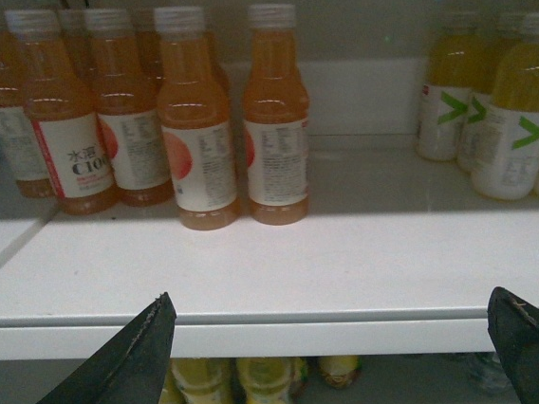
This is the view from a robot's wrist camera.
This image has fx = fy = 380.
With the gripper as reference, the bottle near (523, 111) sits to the right.
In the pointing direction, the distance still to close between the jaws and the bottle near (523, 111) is 0.309 meters.
